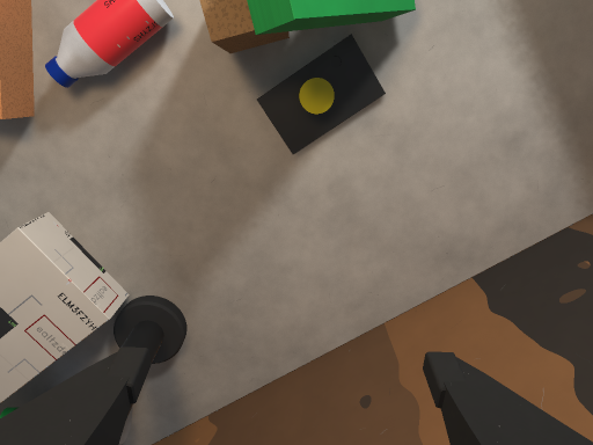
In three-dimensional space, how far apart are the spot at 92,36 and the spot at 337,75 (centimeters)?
25 centimeters
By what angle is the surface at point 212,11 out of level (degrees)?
0°
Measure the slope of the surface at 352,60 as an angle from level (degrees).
0°
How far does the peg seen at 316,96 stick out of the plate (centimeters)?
3 centimeters
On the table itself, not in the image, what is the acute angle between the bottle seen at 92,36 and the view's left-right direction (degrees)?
36°
